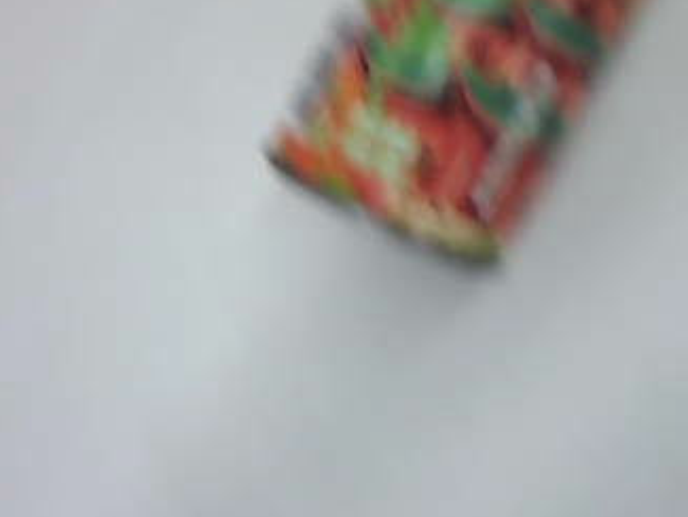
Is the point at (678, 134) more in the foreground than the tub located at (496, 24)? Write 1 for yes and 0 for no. 0
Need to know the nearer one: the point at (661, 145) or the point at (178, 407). the point at (661, 145)
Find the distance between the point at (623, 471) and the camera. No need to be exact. 265 mm
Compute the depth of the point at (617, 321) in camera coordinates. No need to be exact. 263 mm
